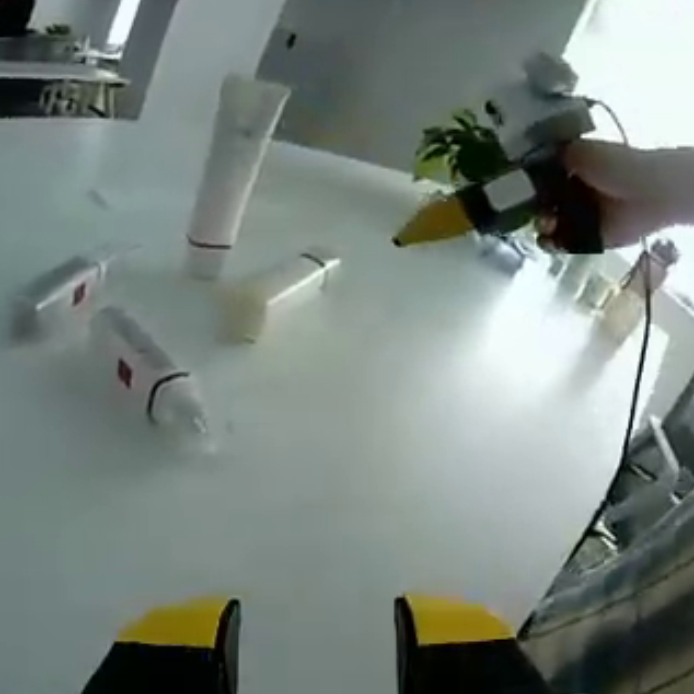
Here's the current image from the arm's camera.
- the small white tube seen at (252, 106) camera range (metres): 0.322
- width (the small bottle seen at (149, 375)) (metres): 0.032
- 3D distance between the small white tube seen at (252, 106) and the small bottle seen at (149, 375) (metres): 0.236
